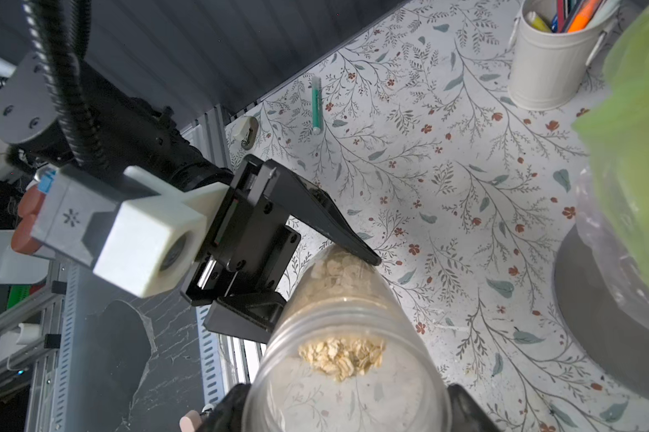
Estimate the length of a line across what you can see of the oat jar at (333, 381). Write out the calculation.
Real span ≈ 6.2 cm
Edge pixels: (265, 354), (449, 427)
Span in the image = √((449 − 265)² + (427 − 354)²) = 198 px
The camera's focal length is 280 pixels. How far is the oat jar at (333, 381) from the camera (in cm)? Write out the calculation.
Depth = focal length × real span / span in the image = 280 × 6.2 / 198 = 8.8 cm
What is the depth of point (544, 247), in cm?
35.7
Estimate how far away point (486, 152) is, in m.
0.421
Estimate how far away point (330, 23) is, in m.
0.611
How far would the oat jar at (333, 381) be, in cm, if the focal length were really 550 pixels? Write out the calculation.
Depth = focal length × real span / span in the image = 550 × 6.2 / 198 = 17.2 cm
